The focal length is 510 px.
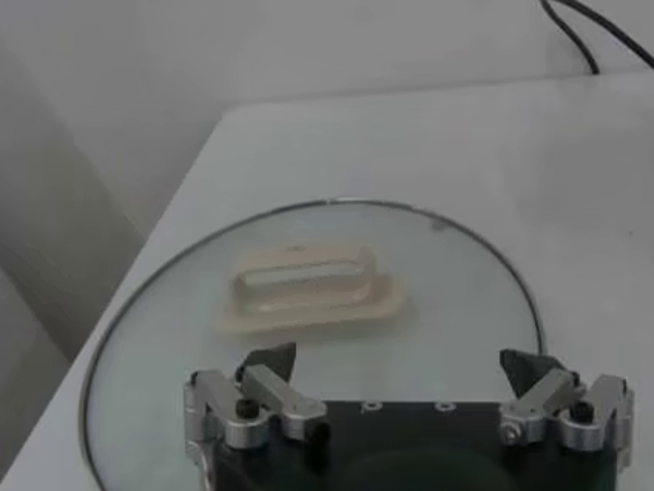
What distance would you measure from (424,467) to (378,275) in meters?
0.18

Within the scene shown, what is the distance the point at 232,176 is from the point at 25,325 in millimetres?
353

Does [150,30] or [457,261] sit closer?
[457,261]

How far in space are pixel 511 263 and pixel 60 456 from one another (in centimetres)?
29.7

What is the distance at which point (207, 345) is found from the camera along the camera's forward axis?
0.33 meters

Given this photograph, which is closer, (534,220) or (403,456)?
(403,456)

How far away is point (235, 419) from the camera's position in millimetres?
151

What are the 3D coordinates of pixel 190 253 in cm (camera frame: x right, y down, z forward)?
(-10.5, 0.6, 40.7)

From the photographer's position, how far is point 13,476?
0.949ft

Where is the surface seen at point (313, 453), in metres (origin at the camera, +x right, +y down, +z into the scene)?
(-0.003, 0.058, 0.143)

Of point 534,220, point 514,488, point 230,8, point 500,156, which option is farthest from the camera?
point 230,8

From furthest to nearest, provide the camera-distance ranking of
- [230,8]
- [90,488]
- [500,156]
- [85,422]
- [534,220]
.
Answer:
[230,8], [500,156], [534,220], [85,422], [90,488]

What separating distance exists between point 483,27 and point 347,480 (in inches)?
21.72

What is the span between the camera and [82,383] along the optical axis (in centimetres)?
32.1

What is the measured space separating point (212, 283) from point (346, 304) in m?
0.12

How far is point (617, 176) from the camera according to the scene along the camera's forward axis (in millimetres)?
414

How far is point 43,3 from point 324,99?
12.63 inches

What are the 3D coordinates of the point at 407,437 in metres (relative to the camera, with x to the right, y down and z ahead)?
(0.024, 0.055, 0.146)

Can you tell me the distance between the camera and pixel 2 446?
60.7 cm

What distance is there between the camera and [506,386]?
0.27 meters

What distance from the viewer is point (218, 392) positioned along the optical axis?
0.17m

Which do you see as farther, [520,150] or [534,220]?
[520,150]

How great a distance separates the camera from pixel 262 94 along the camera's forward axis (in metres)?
0.62
